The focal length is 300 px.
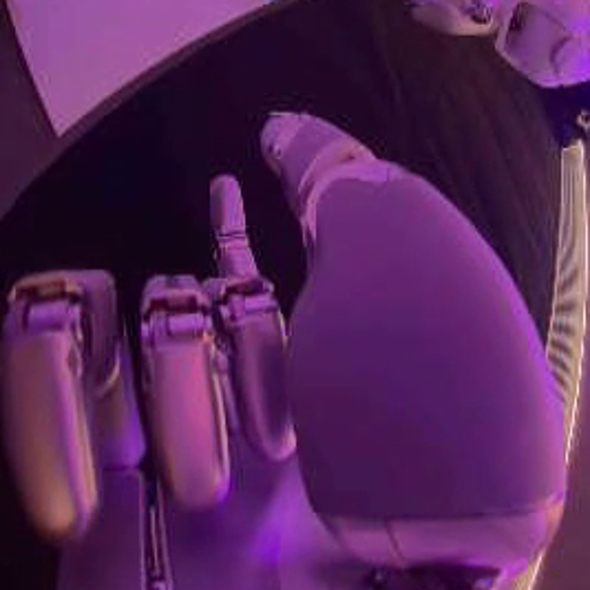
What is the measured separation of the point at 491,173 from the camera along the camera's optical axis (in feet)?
3.674

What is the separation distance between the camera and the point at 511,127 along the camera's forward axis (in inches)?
50.20

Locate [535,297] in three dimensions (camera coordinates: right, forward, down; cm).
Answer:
(124.6, 125.2, 4.8)

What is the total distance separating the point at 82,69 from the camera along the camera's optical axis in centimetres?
15.8

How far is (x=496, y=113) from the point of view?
1.200 meters

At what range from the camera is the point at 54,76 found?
13.9cm

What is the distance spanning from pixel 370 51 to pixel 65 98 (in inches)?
37.33

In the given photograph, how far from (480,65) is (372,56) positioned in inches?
34.60

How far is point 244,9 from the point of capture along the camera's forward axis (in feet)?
0.859

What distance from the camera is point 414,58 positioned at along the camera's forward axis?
0.942 metres

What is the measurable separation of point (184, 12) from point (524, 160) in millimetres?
1840

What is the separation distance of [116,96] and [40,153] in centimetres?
8.1

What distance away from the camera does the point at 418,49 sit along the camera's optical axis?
961 mm

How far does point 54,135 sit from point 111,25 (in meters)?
0.102

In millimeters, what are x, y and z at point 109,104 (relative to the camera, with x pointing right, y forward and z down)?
(-180, 229, -139)

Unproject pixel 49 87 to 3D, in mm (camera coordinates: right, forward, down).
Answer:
(-170, 143, -106)

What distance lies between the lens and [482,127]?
3.692ft
